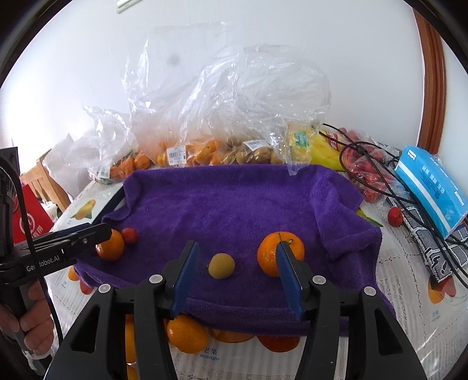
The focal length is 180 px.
**Numbering them 1 and 2 from the right in this photo, which gets number 1, the small red fruit at 130,235 or the small yellow-brown fruit at 221,267?**
the small yellow-brown fruit

**If the photo were rotated 90 degrees counterclockwise, would the small yellow-brown fruit at 221,267 appear below or above the small red fruit at 130,235?**
above

